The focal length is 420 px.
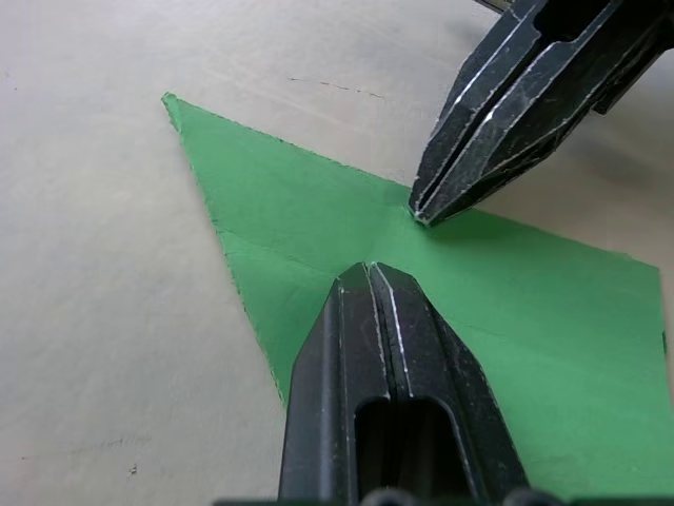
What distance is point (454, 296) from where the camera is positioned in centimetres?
10.0

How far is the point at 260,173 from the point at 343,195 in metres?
0.022

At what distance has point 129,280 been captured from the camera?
0.292ft

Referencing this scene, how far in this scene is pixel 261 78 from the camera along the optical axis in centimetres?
12.6

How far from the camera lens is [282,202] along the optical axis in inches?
3.99

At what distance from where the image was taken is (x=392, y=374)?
61 mm

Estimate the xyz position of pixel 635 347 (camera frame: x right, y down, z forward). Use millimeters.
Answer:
(75, 24, 103)

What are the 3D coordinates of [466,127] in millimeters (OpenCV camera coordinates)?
(31, -30, 100)

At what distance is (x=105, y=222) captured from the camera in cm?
9.4

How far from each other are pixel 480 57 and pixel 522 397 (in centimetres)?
8.3

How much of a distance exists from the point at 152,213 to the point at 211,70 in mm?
53

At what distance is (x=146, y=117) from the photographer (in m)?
0.110

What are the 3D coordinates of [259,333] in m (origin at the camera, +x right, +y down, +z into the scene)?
(-0.016, 0.017, 0.088)

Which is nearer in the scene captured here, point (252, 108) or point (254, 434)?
point (254, 434)

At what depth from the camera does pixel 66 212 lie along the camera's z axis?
9.4cm

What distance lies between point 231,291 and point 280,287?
12 mm

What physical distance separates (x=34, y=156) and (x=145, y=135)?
0.026m

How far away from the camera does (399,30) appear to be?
0.493 ft

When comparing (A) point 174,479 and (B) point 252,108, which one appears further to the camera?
(B) point 252,108

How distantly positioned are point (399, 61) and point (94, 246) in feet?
0.362

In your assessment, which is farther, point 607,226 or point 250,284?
point 607,226
